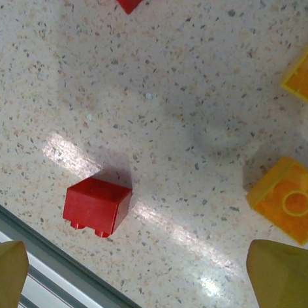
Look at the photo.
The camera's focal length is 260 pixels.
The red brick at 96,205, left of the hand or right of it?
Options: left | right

left

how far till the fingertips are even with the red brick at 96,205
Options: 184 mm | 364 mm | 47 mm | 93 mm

47 mm

